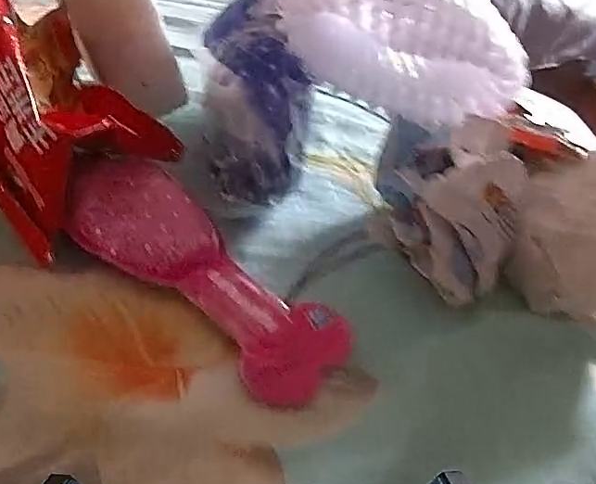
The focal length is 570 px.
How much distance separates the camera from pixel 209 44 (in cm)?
21.5

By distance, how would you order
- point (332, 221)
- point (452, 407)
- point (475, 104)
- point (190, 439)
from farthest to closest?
1. point (332, 221)
2. point (475, 104)
3. point (452, 407)
4. point (190, 439)

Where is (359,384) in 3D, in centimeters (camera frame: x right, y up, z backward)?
(1.7, -4.0, -15.7)

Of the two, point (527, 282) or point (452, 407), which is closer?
point (452, 407)

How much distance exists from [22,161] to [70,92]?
0.128 ft

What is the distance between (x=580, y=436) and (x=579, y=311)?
0.162 ft

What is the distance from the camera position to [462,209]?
16.7 centimetres

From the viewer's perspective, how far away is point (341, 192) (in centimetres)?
22.4

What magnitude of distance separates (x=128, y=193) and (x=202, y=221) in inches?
0.93

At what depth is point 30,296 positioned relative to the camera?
143 millimetres

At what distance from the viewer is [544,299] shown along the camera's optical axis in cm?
19.9

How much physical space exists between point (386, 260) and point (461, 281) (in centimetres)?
2.9

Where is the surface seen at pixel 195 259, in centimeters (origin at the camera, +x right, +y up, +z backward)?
(-2.9, -0.5, -16.1)

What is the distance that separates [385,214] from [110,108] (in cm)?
11.0

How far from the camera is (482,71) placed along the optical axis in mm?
180

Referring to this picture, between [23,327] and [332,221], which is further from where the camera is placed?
[332,221]

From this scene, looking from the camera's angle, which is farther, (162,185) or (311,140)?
(311,140)

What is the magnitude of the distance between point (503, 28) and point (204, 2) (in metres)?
0.201

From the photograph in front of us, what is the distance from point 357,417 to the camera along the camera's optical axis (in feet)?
0.487

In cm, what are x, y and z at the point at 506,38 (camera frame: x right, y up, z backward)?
(7.3, 7.3, -18.3)

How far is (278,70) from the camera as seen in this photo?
0.190 meters

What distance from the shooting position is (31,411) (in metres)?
0.120

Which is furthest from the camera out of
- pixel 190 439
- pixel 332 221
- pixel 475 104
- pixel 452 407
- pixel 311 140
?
pixel 311 140
